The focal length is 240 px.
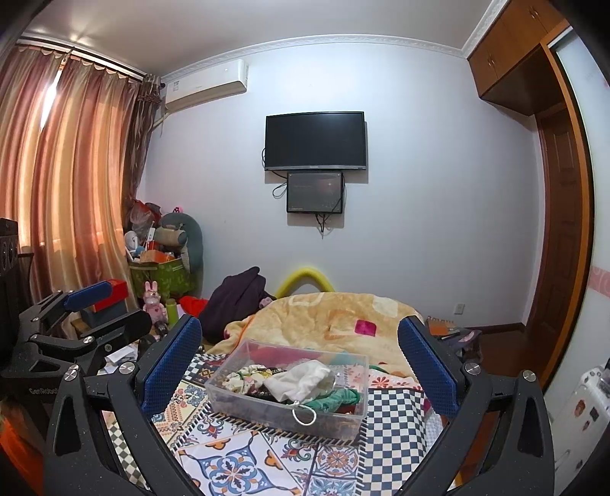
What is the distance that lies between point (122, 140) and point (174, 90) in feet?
2.24

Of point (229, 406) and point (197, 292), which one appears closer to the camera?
point (229, 406)

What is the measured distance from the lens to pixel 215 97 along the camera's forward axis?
168.7cm

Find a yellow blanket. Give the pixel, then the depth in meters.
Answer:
[336, 317], 0.914 meters

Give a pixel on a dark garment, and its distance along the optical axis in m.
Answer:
[236,301], 1.039 m

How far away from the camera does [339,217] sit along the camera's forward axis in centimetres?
165.7

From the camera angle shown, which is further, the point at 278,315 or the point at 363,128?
the point at 363,128

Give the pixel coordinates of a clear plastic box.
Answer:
(343, 420)

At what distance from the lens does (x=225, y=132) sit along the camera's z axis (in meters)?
1.72

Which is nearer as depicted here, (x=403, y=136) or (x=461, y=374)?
(x=461, y=374)

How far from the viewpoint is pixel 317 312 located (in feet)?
3.11

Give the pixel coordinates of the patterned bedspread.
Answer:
(236, 469)

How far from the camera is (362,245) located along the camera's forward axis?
165.8 centimetres

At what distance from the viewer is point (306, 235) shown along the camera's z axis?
5.682 ft

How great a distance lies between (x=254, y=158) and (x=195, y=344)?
1.81m

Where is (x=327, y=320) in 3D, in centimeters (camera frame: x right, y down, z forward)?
(11.6, 26.7, 91.3)

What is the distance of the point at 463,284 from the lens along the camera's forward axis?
153.0 cm

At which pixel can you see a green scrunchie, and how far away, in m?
(336,399), 0.283 m

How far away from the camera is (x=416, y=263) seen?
1591 mm

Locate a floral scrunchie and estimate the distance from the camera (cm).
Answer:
(246, 376), 35.9 cm

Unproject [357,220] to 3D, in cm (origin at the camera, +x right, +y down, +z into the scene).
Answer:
(42.1, -23.4, 163.3)

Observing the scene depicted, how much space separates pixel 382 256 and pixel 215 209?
1.36 m

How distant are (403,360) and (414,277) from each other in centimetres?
110.3
